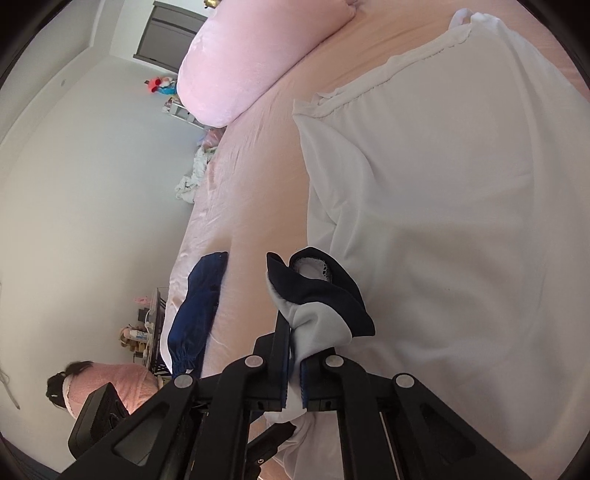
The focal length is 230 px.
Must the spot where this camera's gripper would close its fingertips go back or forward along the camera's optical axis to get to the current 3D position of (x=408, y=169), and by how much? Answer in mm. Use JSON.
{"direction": "forward", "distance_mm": 22}

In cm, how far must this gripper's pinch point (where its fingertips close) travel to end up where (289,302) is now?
2.6

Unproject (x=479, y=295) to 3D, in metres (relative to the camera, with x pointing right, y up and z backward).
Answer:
(0.090, -0.019, -0.083)

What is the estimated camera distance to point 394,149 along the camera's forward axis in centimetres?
16.7

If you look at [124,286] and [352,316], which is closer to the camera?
[352,316]

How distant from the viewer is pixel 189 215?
1.924m

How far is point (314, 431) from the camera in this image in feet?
0.451

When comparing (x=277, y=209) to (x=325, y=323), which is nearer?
(x=325, y=323)

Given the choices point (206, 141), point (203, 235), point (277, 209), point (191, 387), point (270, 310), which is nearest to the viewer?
point (191, 387)

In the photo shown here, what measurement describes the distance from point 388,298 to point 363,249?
36 millimetres

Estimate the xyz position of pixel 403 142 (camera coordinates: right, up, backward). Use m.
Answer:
(0.093, 0.098, -0.160)

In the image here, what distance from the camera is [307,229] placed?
0.754 feet

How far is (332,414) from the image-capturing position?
13.4cm

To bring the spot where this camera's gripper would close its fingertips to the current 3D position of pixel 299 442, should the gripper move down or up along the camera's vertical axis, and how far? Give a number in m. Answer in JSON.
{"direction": "down", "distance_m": 0.113}

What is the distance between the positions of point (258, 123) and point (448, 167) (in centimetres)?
57.8

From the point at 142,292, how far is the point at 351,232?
192.0 centimetres

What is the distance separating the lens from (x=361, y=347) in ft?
0.435

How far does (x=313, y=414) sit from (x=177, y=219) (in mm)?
2050

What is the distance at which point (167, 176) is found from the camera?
179.5cm

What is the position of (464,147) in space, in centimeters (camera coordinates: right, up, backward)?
(12.0, 7.8, -11.4)

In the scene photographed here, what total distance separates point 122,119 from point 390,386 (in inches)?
104.58

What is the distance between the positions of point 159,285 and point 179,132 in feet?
5.125

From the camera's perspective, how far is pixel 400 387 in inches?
2.49

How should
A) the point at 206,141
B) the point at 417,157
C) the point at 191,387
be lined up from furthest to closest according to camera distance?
the point at 206,141
the point at 417,157
the point at 191,387

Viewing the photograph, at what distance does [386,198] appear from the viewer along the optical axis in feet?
0.506

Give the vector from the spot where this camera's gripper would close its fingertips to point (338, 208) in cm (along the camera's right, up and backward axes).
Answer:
(3.5, 7.7, -5.6)

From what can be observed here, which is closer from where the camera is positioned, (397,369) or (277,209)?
(397,369)
